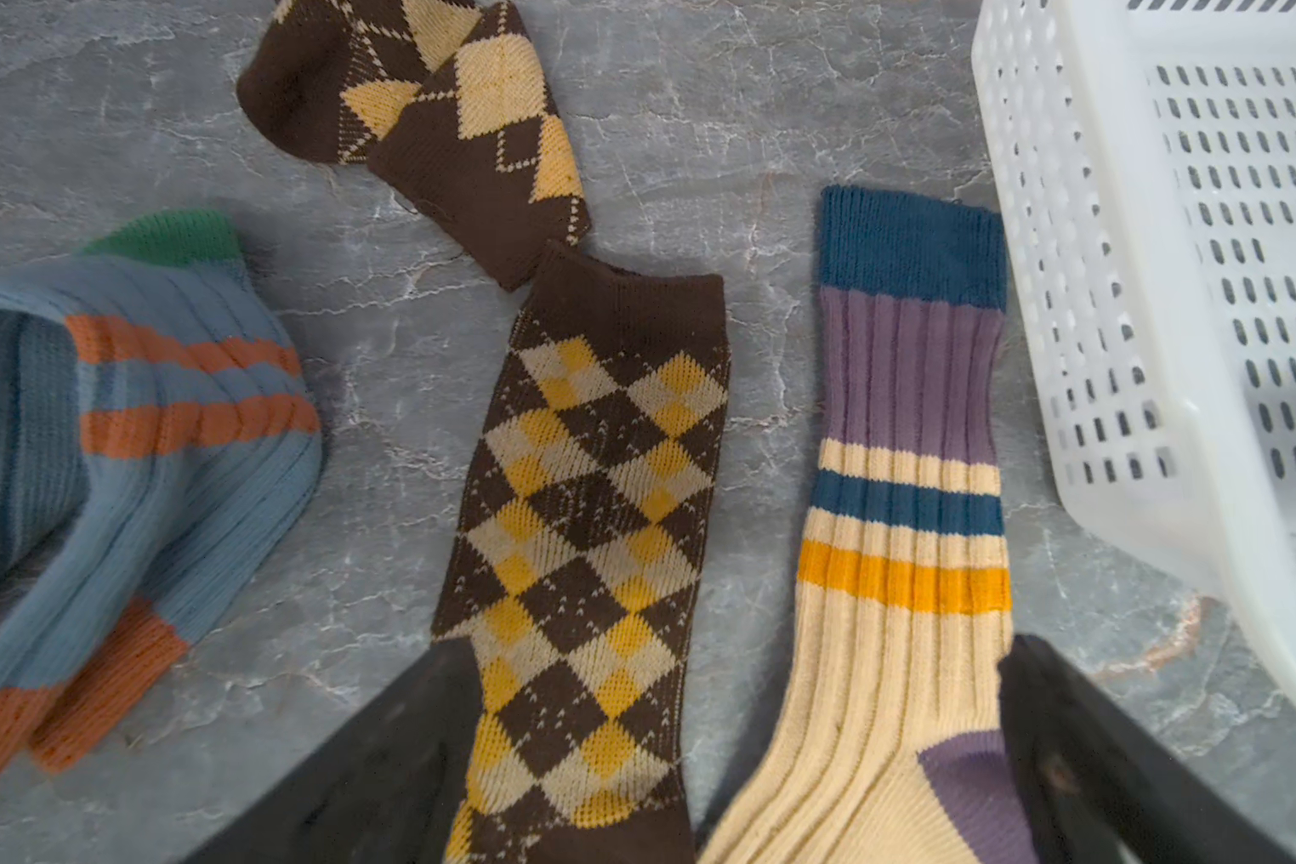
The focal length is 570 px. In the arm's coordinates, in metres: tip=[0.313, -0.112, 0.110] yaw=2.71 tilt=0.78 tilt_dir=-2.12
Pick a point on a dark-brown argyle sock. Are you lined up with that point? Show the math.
Dark-brown argyle sock: at (574, 573)
Where the gripper would land if it went straight down: (692, 611)
Error right in the image ~ -0.037 m
Error up in the image ~ 0.011 m
Image right, in the arm's axes = (cos(yaw), sin(yaw)) = (cos(2.71), sin(2.71)) = (-0.908, 0.418)
Image up, in the arm's axes = (-sin(yaw), cos(yaw)) = (-0.418, -0.908)
Move = error right * image right + error up * image up = -0.037 * (-0.908, 0.418) + 0.011 * (-0.418, -0.908) = (0.029, -0.025) m
New position = tip + move = (0.313, -0.112) + (0.029, -0.025) = (0.342, -0.137) m
Length of the move = sqrt(0.029**2 + (-0.025)**2) = 0.038 m
Lined up (within 0.02 m)? 0.038 >= 0.02, so no
